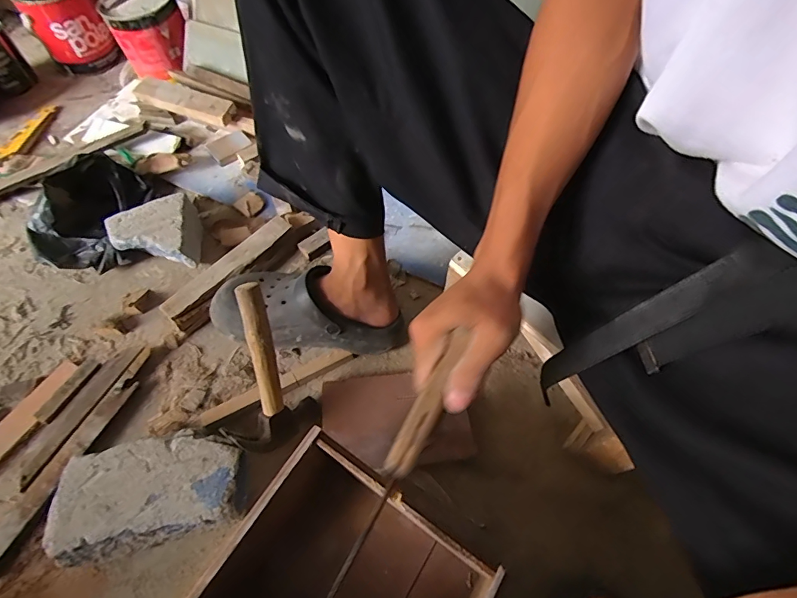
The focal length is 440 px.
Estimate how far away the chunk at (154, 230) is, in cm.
73.6
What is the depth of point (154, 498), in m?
0.496
